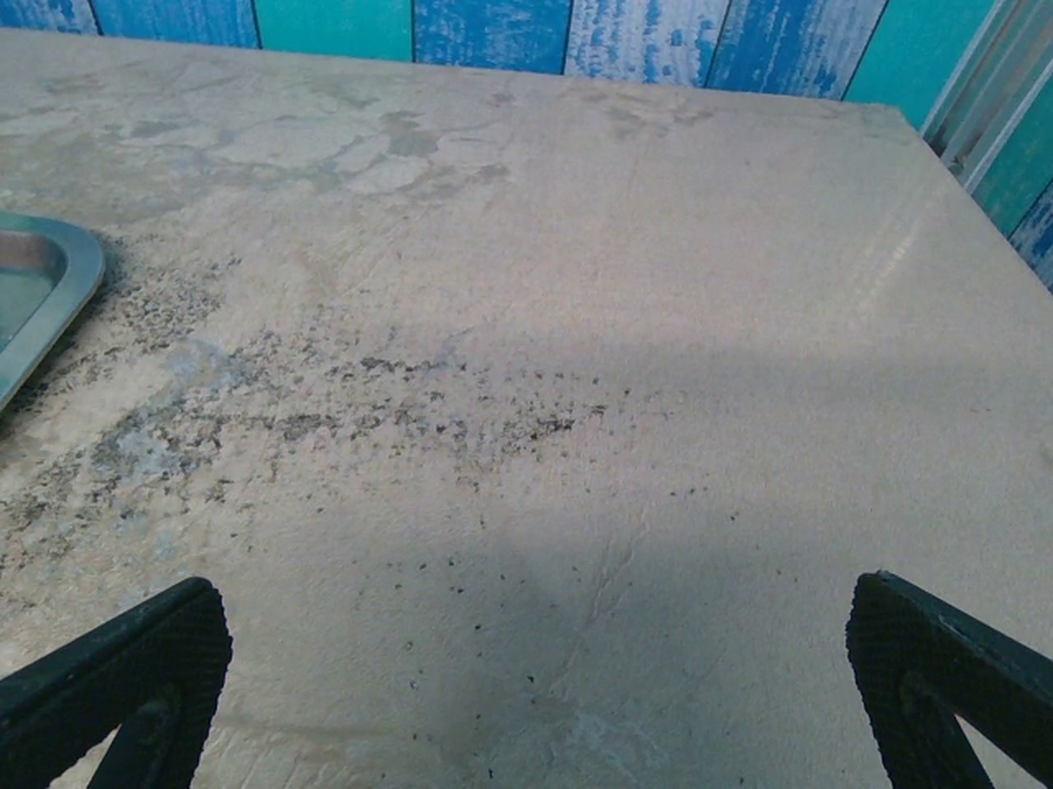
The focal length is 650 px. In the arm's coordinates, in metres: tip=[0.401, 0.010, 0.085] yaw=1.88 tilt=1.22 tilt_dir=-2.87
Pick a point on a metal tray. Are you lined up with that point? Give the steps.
Metal tray: at (53, 267)
Spot straight below the gripper: (499, 744)
Error right in the picture: about -0.173 m
Error up in the picture: about 0.152 m
Picture right, in the arm's axes = (cos(yaw), sin(yaw)) = (cos(1.88), sin(1.88)) = (-0.304, 0.953)
Picture up, in the arm's axes = (-sin(yaw), cos(yaw)) = (-0.953, -0.304)
Move = error right * picture right + error up * picture up = -0.173 * (-0.304, 0.953) + 0.152 * (-0.953, -0.304) = (-0.092, -0.211) m
Goal = tip + move = (0.401, 0.010) + (-0.092, -0.211) = (0.309, -0.201) m
Length of the move = sqrt((-0.092)^2 + (-0.211)^2) = 0.230 m
Lined up (within 0.02 m)? 0.230 >= 0.02, so no
